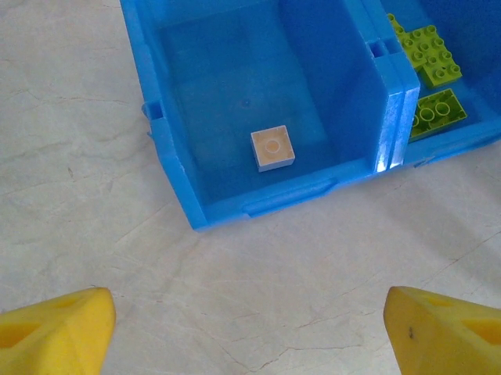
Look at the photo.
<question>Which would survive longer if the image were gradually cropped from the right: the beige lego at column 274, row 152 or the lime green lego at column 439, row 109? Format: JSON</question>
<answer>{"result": "the beige lego"}</answer>
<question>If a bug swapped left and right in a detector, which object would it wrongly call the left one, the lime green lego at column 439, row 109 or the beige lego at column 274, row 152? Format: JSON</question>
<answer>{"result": "the lime green lego"}</answer>
